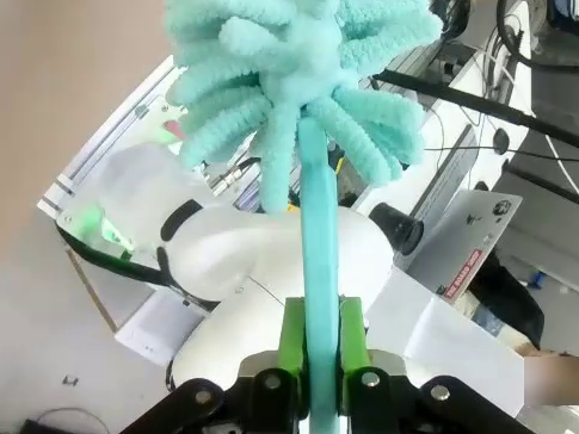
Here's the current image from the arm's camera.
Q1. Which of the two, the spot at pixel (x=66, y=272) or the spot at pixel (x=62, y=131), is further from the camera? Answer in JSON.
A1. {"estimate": "spot at pixel (x=66, y=272)"}

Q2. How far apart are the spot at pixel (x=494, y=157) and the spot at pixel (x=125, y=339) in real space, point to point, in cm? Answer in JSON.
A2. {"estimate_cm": 124.4}

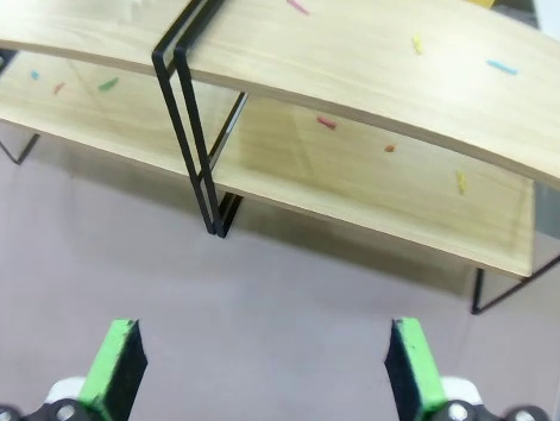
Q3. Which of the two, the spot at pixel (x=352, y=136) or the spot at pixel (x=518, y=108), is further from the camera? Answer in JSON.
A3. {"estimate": "spot at pixel (x=352, y=136)"}

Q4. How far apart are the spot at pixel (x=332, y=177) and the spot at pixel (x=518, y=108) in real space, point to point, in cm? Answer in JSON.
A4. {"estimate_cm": 23.0}

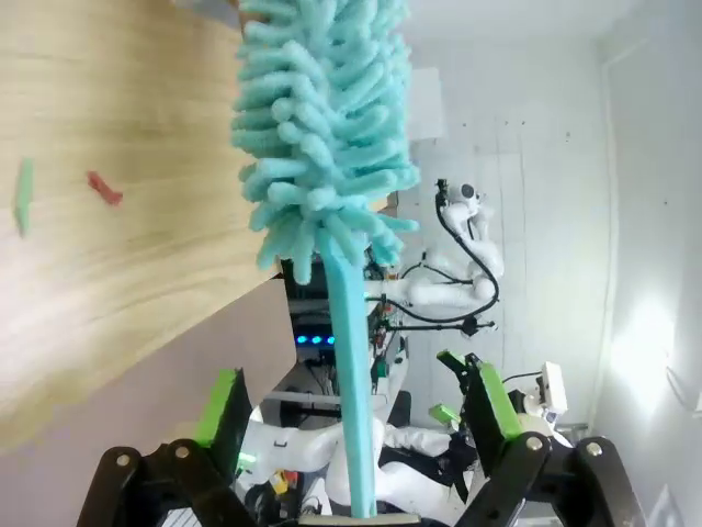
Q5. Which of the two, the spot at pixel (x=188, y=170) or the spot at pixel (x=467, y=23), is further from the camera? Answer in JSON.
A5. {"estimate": "spot at pixel (x=467, y=23)"}

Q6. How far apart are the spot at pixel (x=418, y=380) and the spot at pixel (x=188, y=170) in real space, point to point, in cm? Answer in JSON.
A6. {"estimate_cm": 368.9}

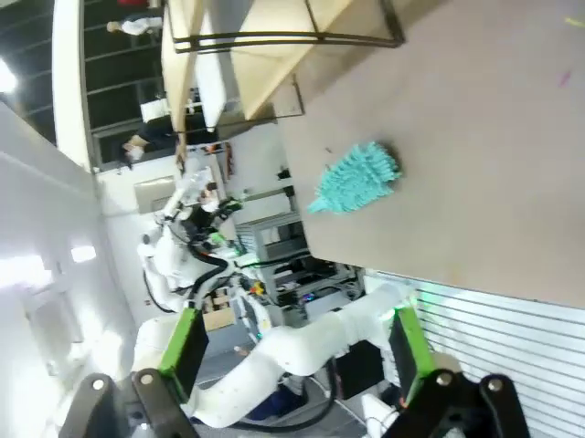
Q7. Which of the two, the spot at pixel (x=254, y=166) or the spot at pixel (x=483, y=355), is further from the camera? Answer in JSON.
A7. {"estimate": "spot at pixel (x=254, y=166)"}

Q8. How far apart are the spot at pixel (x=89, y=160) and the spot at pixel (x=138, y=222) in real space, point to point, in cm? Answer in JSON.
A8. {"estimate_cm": 112.6}

